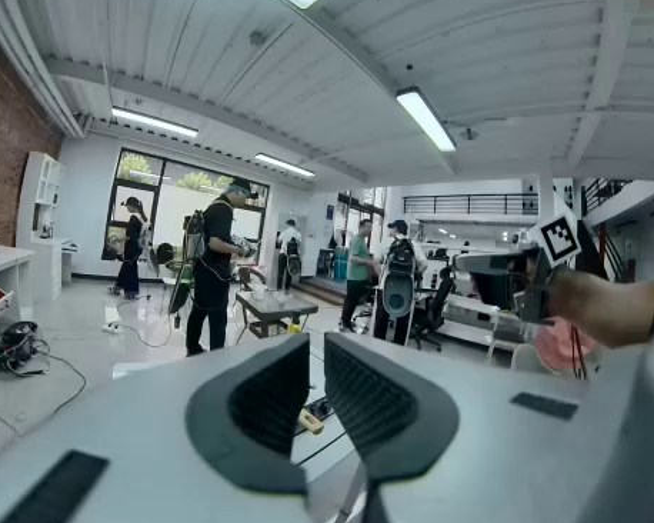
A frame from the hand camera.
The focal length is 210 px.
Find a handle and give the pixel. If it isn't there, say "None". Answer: (x=310, y=419)
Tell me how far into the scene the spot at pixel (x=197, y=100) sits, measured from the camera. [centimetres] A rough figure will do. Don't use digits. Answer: one hundred ninety-six centimetres
